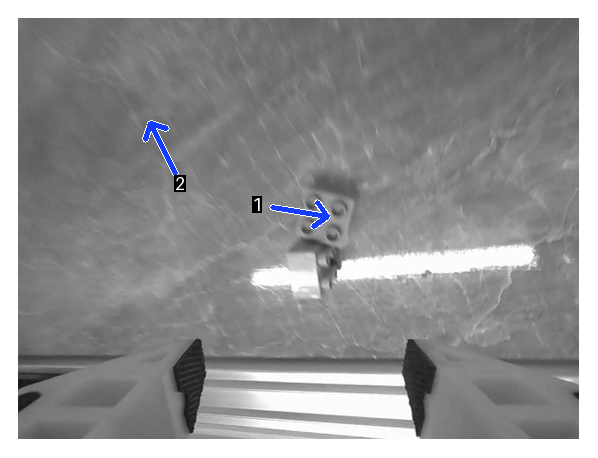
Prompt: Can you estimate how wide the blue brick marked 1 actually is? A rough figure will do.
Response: 3 cm

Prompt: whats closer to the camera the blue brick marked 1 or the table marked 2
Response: The blue brick

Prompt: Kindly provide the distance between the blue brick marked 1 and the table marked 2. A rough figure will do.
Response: 15 cm

